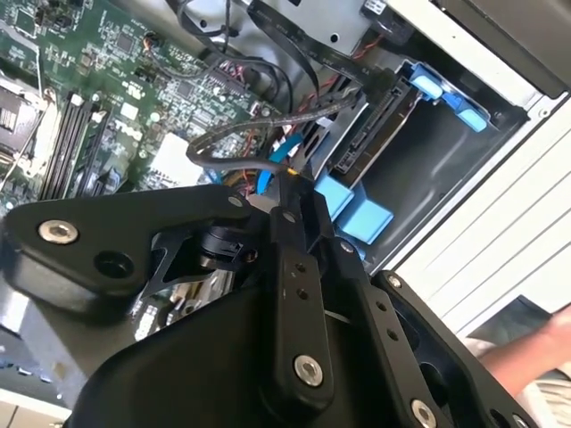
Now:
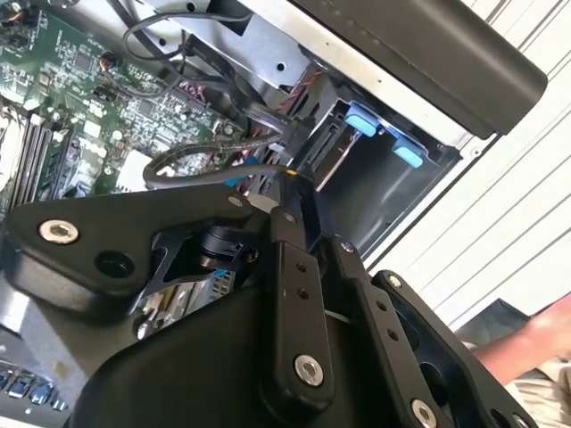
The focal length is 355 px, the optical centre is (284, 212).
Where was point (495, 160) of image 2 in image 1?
[529, 146]
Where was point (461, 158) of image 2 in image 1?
[529, 119]
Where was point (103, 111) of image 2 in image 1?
[142, 93]
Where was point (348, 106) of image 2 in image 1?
[411, 69]
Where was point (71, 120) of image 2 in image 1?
[110, 102]
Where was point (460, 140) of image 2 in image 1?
[529, 100]
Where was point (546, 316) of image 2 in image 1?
[569, 313]
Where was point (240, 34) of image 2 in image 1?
[296, 4]
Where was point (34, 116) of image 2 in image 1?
[74, 96]
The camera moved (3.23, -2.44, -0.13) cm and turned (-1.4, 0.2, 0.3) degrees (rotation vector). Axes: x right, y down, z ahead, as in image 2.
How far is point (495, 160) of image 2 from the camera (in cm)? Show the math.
Match in image 1: (529, 146)
Lens distortion: small
With the camera's turn undone = (529, 146) rotated by (1.4, -0.2, -0.3) degrees = (528, 136)
Shift in x = 528 − 495 = 33 px
Pixels from centre = 528 − 284 = 244 px
Depth = (focal length × move right − pixels from centre × move ahead) / shift = (355 × 3.23 − 244 × (-0.13)) / 33 = (1146.65 − (-31.72)) / 33 = 1178.37 / 33 = 35.7 cm
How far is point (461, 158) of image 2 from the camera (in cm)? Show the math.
Match in image 1: (529, 119)
Lens distortion: small
With the camera's turn undone = (529, 119) rotated by (1.4, -0.2, -0.3) degrees = (528, 109)
Shift in x = 528 − 461 = 67 px
Pixels from centre = 528 − 284 = 244 px
Depth = (focal length × move right − pixels from centre × move ahead) / shift = (355 × 3.23 − 244 × (-0.13)) / 67 = (1146.65 − (-31.72)) / 67 = 1178.37 / 67 = 17.6 cm
